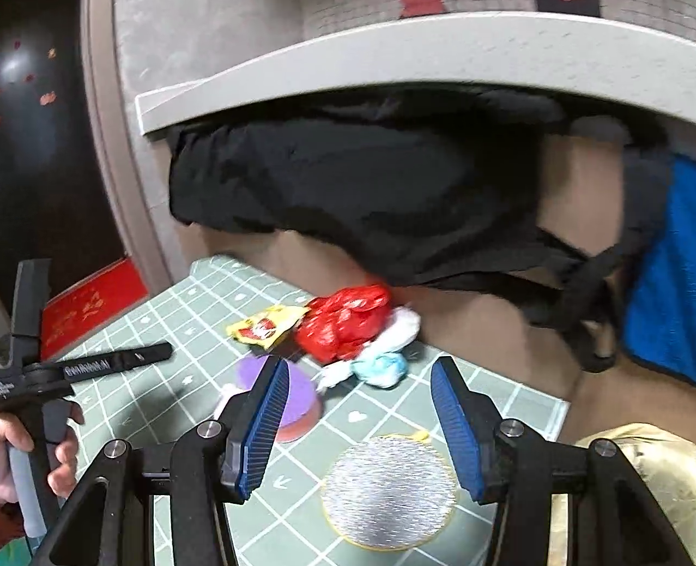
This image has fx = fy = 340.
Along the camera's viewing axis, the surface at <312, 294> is 498 millimetres out.
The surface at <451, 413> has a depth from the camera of 96 millimetres.
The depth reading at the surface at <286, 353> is 395 millimetres.
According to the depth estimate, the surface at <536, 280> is 256 millimetres from the camera.
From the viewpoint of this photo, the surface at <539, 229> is 228 millimetres away.
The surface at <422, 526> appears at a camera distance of 208 millimetres.
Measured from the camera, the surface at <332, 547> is 202 millimetres away.
